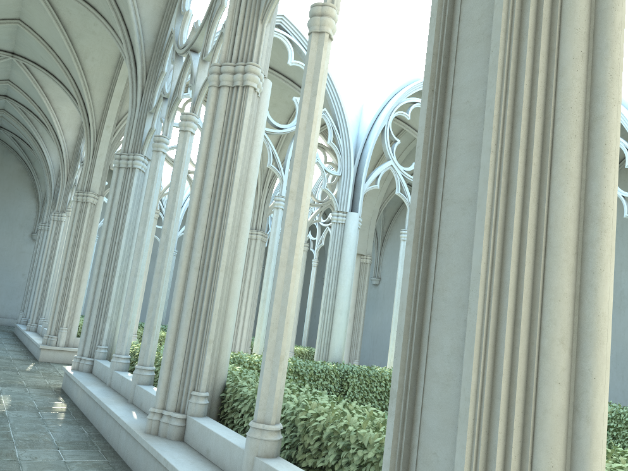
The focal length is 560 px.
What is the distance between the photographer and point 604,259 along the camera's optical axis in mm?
2075

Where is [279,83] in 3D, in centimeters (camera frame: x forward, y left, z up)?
(1461, 91, 395)

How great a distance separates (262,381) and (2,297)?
77.2 feet

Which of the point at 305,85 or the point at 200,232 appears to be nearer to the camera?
the point at 305,85

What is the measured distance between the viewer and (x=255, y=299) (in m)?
15.9

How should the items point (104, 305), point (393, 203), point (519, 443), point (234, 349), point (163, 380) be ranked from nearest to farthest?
point (519, 443)
point (163, 380)
point (104, 305)
point (234, 349)
point (393, 203)

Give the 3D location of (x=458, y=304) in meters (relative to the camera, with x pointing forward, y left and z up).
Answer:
(2.32, -0.60, -0.28)

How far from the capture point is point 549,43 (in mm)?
2302

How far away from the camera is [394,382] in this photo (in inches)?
95.9

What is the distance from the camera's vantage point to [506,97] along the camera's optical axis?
7.44 feet

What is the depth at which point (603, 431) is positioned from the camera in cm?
198

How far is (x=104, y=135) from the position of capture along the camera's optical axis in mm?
13760

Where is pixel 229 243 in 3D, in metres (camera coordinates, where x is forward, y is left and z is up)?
(5.44, 0.82, -0.07)

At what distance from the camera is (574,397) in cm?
203

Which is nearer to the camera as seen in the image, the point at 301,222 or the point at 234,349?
the point at 301,222

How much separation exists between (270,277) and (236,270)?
17.8ft

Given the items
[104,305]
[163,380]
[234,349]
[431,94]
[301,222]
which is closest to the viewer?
[431,94]

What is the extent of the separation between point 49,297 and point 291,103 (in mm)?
8741

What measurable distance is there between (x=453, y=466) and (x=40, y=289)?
687 inches

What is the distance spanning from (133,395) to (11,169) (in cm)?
2119

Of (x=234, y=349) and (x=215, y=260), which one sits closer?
(x=215, y=260)

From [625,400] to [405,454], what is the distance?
14.4m

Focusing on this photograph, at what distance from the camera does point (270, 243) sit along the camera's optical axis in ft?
36.6
